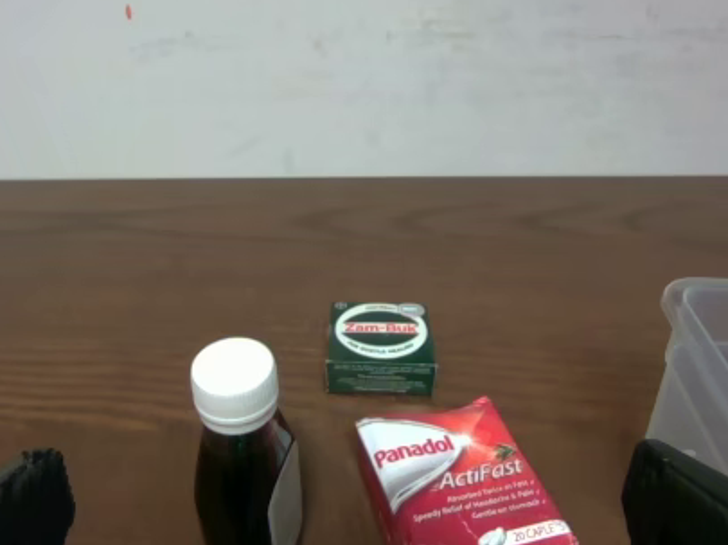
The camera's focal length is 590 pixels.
L/R offset from the fingertips to the red Panadol packet	58 mm right.
the red Panadol packet camera distance	228 mm.
Wrist-cam up/down from the gripper's centerline toward the red Panadol packet	Down.
